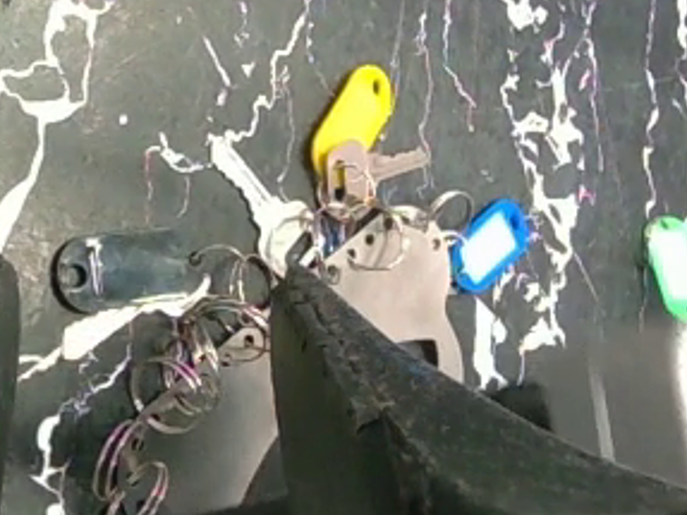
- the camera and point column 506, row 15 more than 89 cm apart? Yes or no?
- No
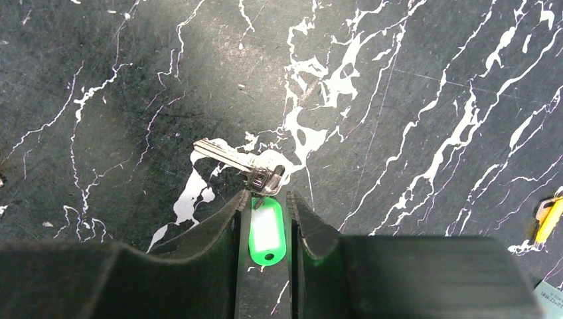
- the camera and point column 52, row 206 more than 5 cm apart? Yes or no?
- Yes
